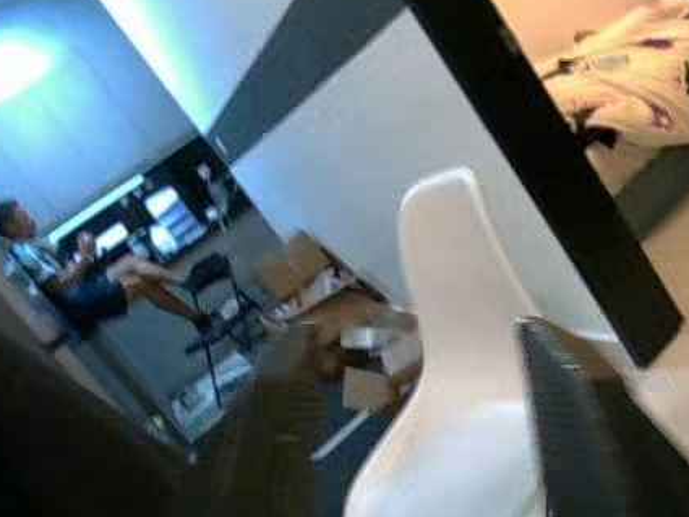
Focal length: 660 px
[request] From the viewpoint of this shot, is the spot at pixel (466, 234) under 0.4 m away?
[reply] No.
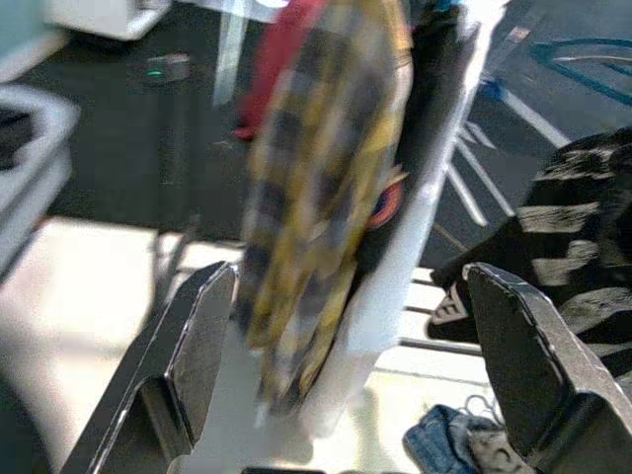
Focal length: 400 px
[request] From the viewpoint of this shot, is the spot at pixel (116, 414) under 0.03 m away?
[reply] No.
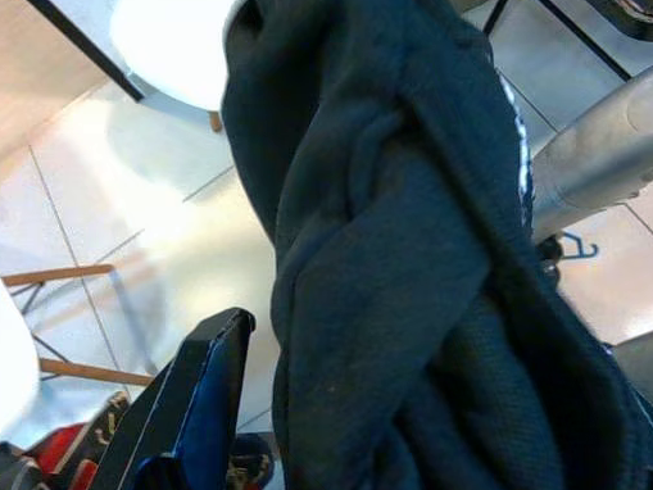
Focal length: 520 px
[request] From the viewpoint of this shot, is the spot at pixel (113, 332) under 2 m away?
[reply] Yes.
